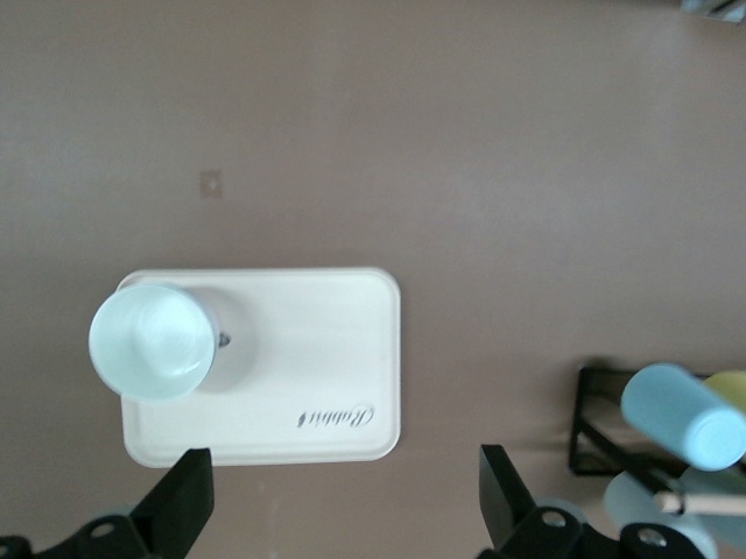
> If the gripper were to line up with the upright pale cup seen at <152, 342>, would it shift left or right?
Left
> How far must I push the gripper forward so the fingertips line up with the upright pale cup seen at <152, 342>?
Approximately 12.5 in
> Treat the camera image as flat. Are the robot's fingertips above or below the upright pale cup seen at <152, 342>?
Below
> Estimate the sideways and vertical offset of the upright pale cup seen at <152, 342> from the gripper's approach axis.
Left by 9.1 in, then down by 1.1 in
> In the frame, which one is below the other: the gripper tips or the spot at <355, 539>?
The spot at <355, 539>
